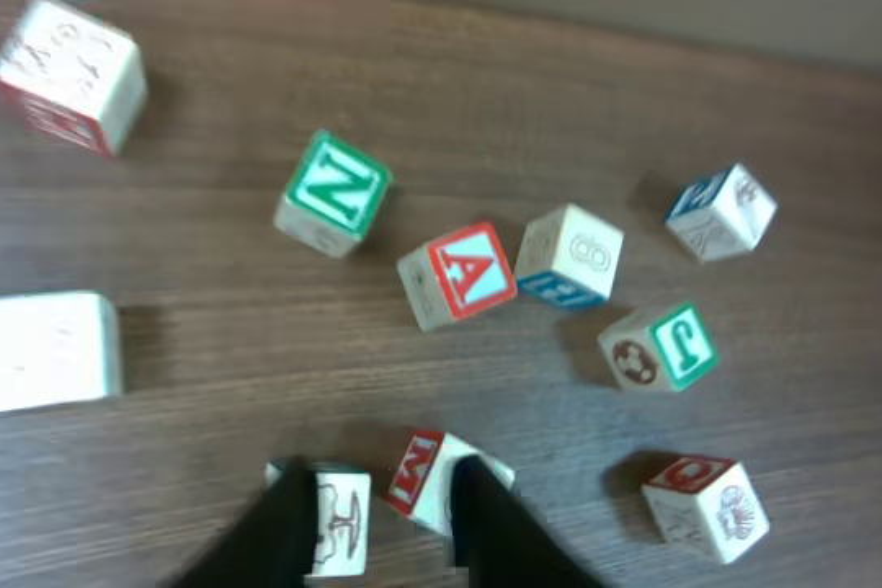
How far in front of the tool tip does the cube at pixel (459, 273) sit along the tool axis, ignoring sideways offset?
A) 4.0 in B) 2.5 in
A
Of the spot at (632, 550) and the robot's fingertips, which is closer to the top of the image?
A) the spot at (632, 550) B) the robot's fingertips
B
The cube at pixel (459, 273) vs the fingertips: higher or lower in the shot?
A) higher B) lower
A
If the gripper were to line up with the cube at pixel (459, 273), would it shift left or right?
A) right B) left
A
